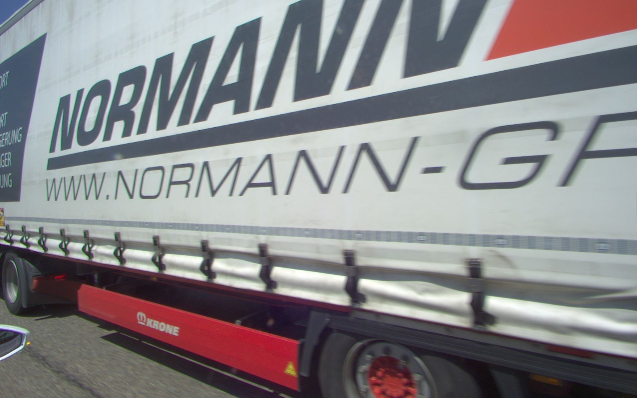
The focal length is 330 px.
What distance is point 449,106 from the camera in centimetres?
146

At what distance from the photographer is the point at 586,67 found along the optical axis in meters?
1.05

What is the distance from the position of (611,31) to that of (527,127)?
0.34m

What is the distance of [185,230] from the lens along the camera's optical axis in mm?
2345

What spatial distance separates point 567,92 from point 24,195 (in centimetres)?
532

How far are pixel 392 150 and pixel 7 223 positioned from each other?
5423 millimetres

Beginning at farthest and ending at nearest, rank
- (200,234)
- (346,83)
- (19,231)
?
(19,231), (200,234), (346,83)

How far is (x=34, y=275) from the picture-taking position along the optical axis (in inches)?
166

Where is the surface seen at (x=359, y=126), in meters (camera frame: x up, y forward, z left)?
(0.38, 1.63, -0.20)

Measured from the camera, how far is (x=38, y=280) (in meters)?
4.02

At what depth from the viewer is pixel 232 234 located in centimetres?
211

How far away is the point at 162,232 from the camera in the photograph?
8.23 feet

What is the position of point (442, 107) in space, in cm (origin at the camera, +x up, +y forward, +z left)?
(37, 129, -49)

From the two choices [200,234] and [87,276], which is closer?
[200,234]

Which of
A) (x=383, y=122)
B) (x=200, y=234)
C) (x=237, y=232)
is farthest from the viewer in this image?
(x=200, y=234)

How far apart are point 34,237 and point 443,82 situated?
4.93 m

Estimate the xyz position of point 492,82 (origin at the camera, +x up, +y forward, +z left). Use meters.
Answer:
(0.44, 1.21, -0.64)

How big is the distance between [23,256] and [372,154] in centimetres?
508

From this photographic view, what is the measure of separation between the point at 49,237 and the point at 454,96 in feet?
14.6

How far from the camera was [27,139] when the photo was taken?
393cm

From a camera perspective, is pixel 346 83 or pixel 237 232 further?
pixel 237 232

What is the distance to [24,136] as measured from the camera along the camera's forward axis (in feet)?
13.1

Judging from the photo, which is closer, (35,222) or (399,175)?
(399,175)
